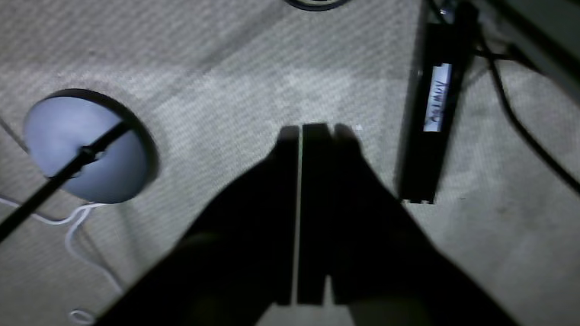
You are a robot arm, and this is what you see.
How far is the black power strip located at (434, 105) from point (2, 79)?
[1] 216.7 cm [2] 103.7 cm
[2]
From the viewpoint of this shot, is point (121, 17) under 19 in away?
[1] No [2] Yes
[1]
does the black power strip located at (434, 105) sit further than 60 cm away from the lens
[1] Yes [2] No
[1]
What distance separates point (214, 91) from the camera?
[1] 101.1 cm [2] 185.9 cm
[1]
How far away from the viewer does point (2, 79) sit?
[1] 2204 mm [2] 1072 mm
[2]
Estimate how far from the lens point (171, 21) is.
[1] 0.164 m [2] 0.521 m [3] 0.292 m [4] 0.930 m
[4]
